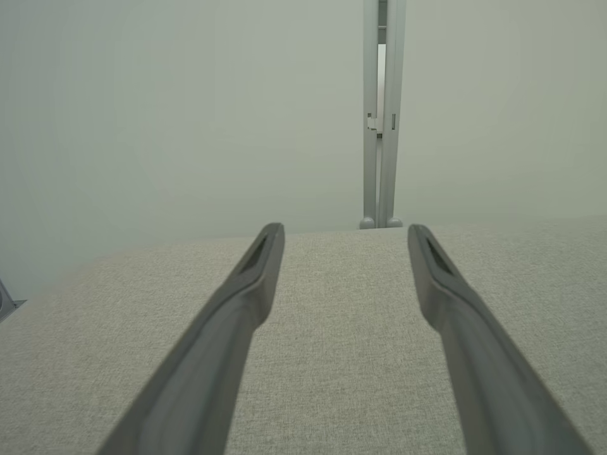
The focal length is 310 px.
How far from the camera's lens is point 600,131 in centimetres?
67.5

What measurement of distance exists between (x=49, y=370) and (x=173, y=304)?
113mm

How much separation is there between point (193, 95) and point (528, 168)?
812mm

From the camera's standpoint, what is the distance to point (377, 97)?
26.36 inches

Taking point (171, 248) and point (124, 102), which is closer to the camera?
point (171, 248)

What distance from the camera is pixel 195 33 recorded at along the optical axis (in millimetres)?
619

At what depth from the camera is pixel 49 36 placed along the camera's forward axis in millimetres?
621

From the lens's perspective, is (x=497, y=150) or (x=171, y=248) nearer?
(x=171, y=248)

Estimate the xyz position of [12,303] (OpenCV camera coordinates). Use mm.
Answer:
(-794, 207, 899)

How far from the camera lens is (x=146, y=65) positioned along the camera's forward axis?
0.646 metres

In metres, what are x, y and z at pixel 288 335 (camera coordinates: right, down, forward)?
(-0.013, 0.098, 0.289)

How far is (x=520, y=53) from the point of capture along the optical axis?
0.607 meters

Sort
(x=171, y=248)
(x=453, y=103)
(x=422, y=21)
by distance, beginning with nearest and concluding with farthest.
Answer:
(x=171, y=248)
(x=422, y=21)
(x=453, y=103)

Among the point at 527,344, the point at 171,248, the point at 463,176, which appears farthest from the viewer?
the point at 463,176

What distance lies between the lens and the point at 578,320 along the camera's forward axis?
0.861ft

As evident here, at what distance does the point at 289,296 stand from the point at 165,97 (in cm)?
56.1

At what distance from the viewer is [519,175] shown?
730 mm

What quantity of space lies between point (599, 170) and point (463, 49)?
510 millimetres

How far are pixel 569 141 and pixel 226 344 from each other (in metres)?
0.947

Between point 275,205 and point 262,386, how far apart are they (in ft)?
1.870

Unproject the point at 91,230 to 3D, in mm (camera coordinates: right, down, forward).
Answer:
(-525, 8, 815)

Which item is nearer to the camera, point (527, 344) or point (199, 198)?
point (527, 344)

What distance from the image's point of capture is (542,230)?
0.432 m
